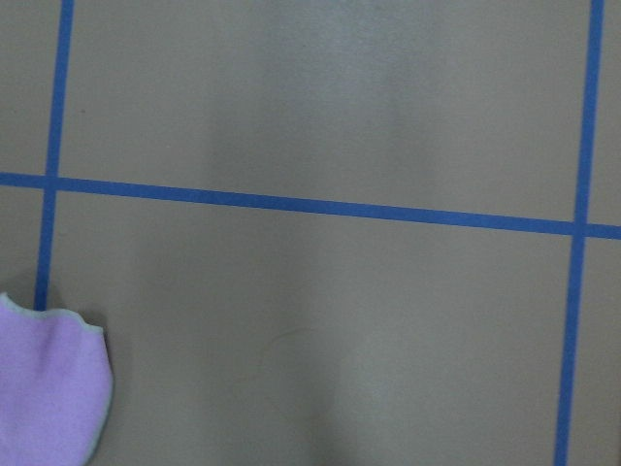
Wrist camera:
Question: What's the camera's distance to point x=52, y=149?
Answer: 34.5cm

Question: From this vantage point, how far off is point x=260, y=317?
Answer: 34.0cm

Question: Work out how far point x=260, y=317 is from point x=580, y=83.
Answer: 29.5cm

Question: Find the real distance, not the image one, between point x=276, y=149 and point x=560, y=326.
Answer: 25.0cm

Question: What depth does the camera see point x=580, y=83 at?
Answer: 33.1cm

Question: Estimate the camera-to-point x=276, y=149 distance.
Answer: 34.0cm

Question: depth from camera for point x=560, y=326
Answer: 33.2cm

